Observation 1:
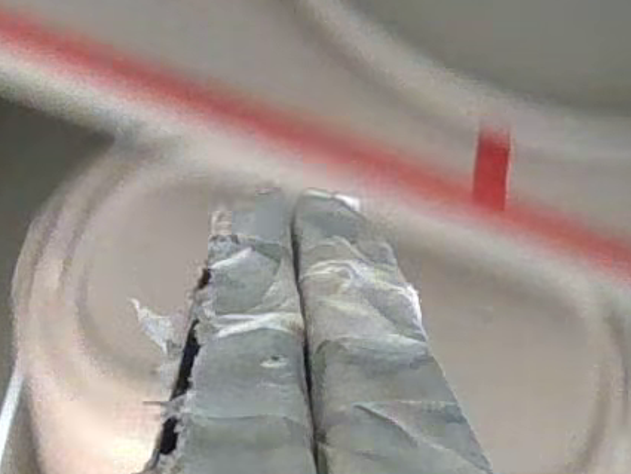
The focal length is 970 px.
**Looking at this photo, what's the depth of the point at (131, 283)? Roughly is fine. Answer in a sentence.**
From the viewpoint of this photo, the point at (131, 283) is 35 centimeters away.

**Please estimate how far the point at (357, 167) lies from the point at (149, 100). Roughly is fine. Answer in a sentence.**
The straight-line distance between the point at (357, 167) and the point at (149, 100) is 6 centimeters.

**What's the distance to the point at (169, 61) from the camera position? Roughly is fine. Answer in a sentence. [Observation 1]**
Looking through the camera, the point at (169, 61) is about 26 centimeters away.

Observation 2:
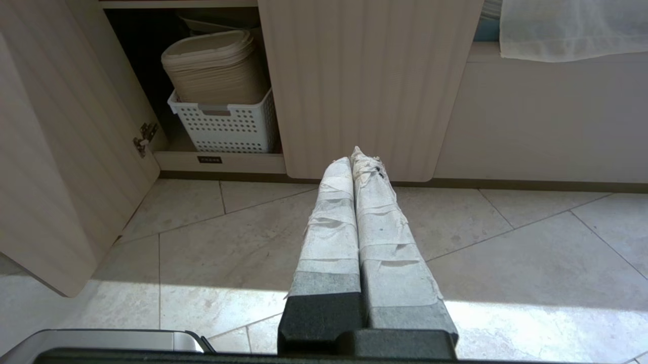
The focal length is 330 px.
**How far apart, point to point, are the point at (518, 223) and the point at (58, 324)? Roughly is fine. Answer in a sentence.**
Taking depth into account, the point at (518, 223) and the point at (58, 324) are 115 centimeters apart.

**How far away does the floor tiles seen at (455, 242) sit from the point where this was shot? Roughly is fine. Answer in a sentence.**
From where the picture was taken, the floor tiles seen at (455, 242) are about 82 centimeters away.

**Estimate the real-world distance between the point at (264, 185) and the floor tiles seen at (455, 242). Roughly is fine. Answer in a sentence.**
The actual distance between the point at (264, 185) and the floor tiles seen at (455, 242) is close to 57 centimeters.

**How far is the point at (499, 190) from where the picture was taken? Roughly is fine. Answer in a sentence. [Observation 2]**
The depth at the point at (499, 190) is 93 centimeters.

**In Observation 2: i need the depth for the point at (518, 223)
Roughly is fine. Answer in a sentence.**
Seen from the camera, the point at (518, 223) lies at a depth of 85 centimeters.

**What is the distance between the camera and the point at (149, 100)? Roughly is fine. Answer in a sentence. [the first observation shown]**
The estimated depth of the point at (149, 100) from the camera is 25 centimeters.

